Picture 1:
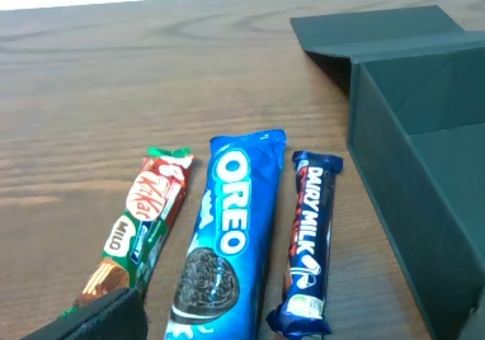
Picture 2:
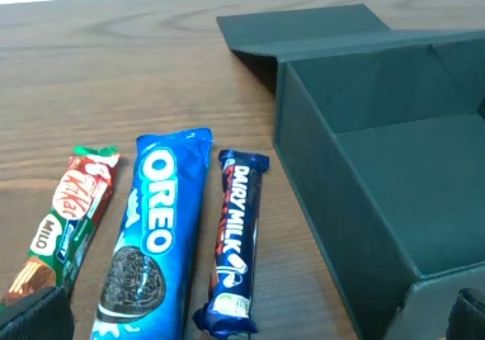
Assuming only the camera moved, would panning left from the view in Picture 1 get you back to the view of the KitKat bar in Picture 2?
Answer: no
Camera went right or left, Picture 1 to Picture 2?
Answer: right
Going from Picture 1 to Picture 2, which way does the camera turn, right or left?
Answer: right
